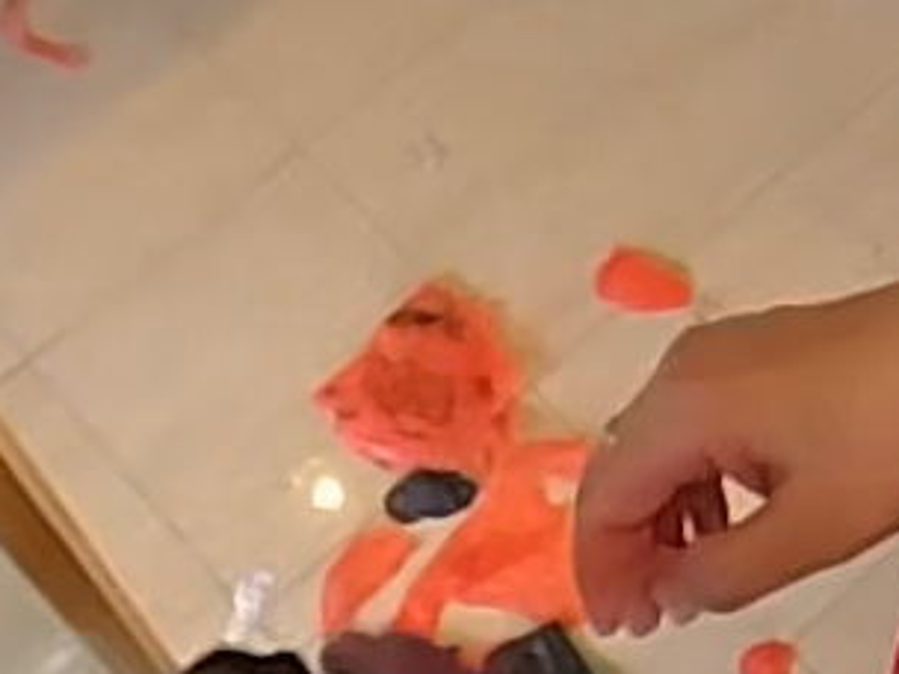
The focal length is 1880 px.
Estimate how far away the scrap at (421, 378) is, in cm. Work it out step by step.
Opposite edges: (501, 311), (361, 460)
Physical span ≈ 16.7 cm
Span in the image = √((501 − 361)² + (460 − 311)²) = 204 px
Depth = focal length × physical span / span in the image = 1880 × 16.7 / 204 = 153.9 cm
